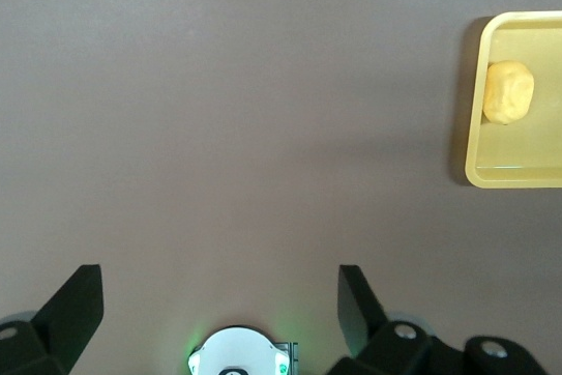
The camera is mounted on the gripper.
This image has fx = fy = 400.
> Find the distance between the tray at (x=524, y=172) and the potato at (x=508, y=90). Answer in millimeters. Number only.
154
